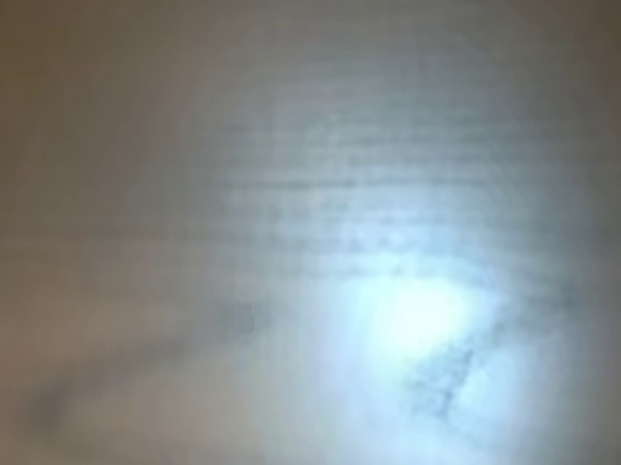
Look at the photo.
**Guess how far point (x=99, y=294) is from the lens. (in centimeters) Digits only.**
28.3

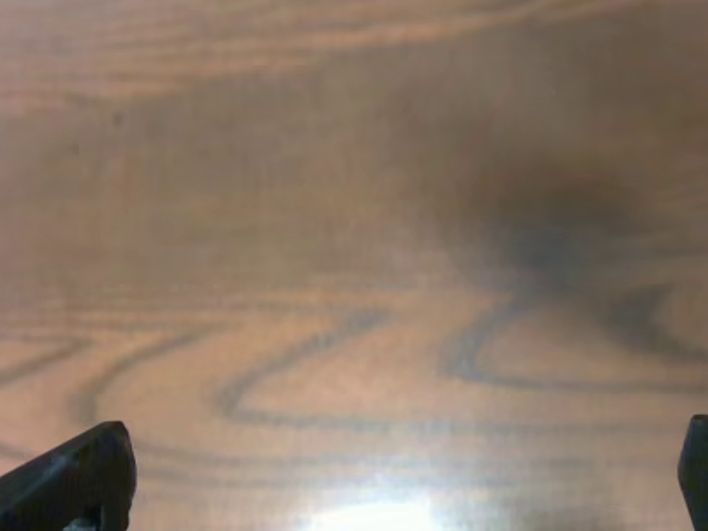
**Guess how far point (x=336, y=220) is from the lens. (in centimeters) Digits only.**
34.8

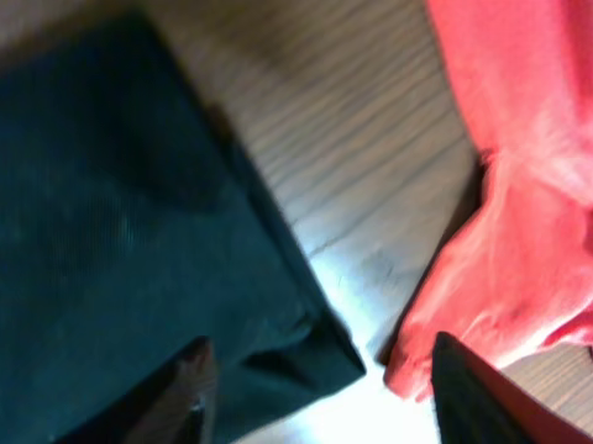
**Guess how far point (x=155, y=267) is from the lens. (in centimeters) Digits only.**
15.8

